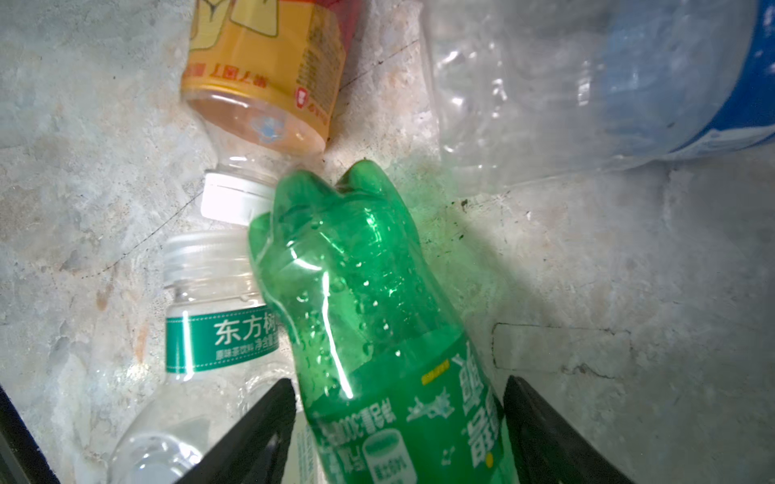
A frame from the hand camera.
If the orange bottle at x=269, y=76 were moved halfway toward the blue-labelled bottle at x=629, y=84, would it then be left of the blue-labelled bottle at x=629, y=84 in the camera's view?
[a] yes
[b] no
a
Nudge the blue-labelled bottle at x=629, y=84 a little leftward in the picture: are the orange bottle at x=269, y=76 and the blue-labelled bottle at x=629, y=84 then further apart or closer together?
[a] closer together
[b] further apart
a
